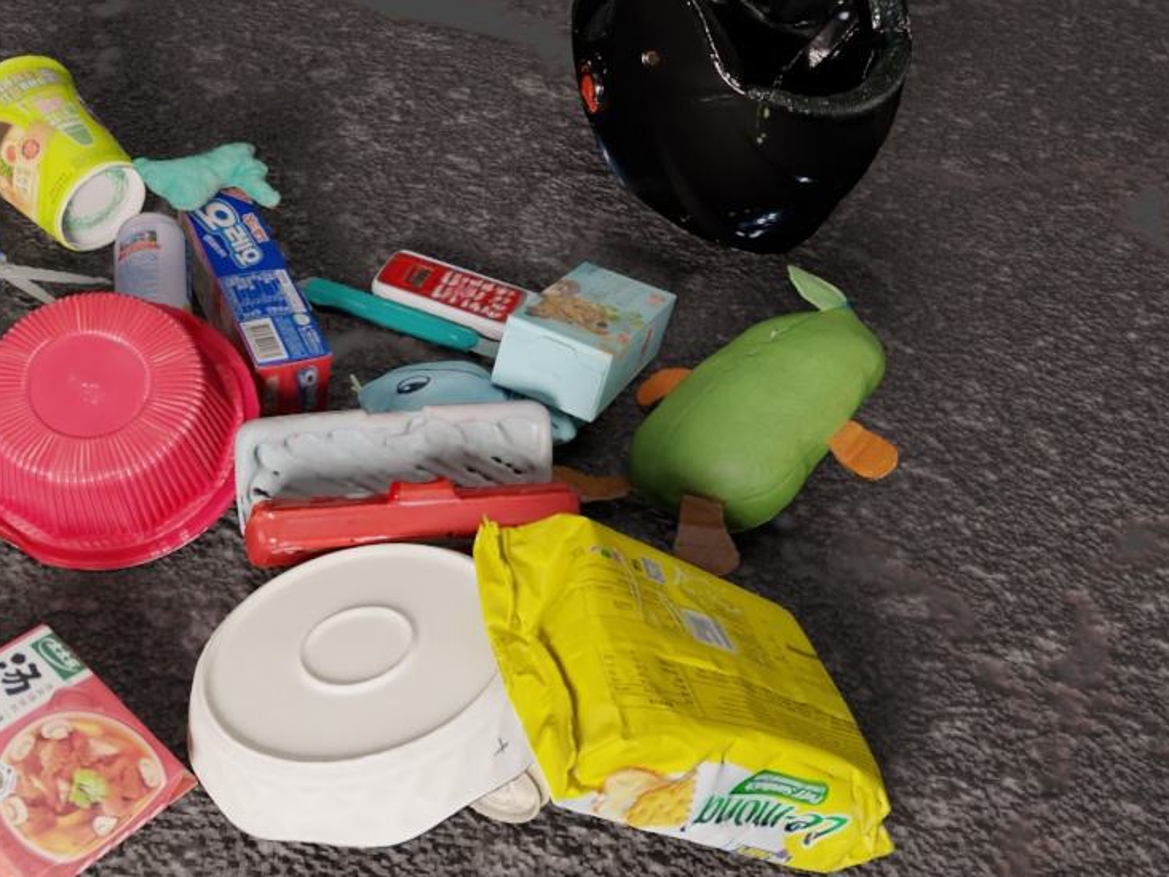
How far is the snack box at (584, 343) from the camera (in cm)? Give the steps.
Opposite edges: (510, 314), (648, 364)
Real size ≈ 10.1 cm
Size in the image = √((648 − 510)² + (364 − 314)²) = 147 px
Focal length ≈ 1470 px
Distance = focal length × real size / size in the image = 1470 × 10.1 / 147 = 101.0 cm
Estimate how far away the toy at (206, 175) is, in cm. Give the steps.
Opposite edges: (139, 174), (267, 171)
Real size ≈ 9.3 cm
Size in the image = √((267 − 139)² + (174 − 171)²) = 128 px
Distance = focal length × real size / size in the image = 1470 × 9.3 / 128 = 106.8 cm
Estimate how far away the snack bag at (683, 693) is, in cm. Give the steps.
Opposite edges: (478, 532), (890, 850)
Real size ≈ 26.7 cm
Size in the image = √((890 − 478)² + (850 − 532)²) = 520 px
Distance = focal length × real size / size in the image = 1470 × 26.7 / 520 = 75.5 cm
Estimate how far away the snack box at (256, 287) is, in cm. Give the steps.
Opposite edges: (202, 205), (309, 412)
Real size ≈ 16.5 cm
Size in the image = √((309 − 202)² + (412 − 205)²) = 233 px
Distance = focal length × real size / size in the image = 1470 × 16.5 / 233 = 104.1 cm
